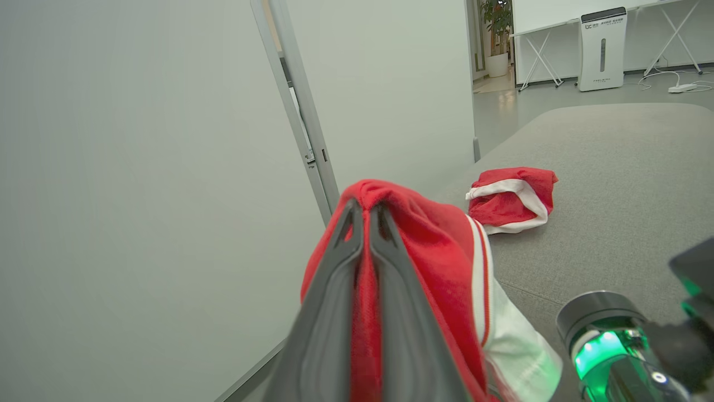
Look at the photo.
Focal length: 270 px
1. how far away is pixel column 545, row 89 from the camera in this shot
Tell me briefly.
From the lens, pixel column 545, row 89 is about 3.245 m away.
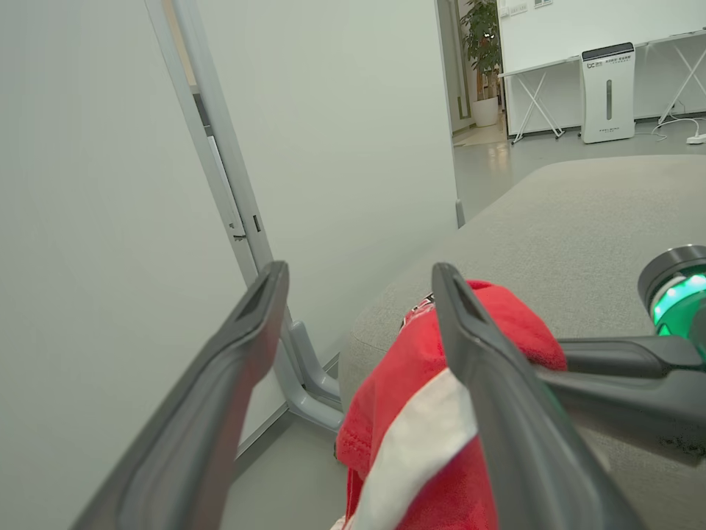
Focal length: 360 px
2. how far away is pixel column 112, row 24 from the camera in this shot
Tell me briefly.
From the lens, pixel column 112, row 24 is about 0.504 m away.
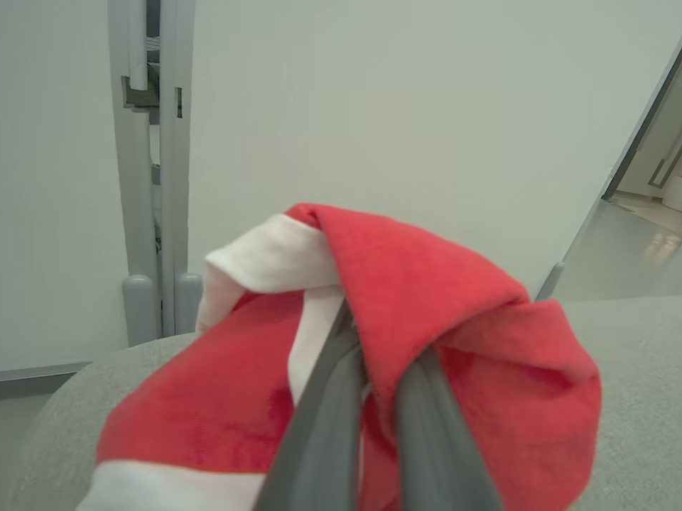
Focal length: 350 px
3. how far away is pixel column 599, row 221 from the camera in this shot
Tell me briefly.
From the lens, pixel column 599, row 221 is about 2.624 m away.
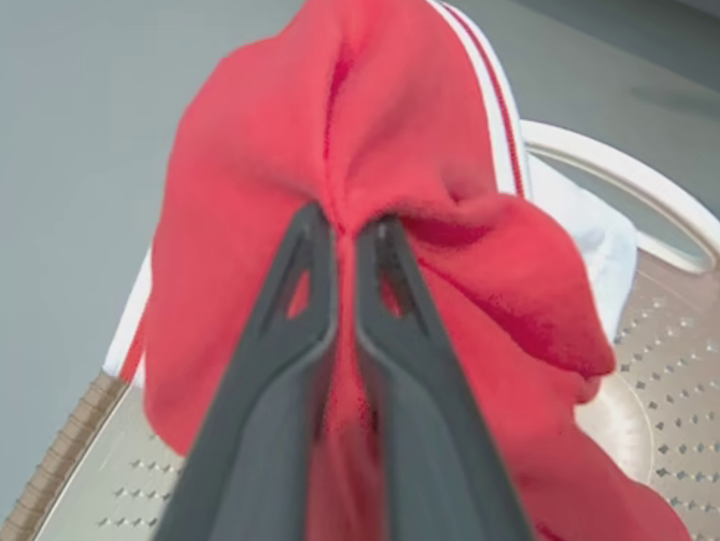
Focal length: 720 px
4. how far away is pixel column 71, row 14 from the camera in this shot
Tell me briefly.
From the lens, pixel column 71, row 14 is about 0.495 m away.
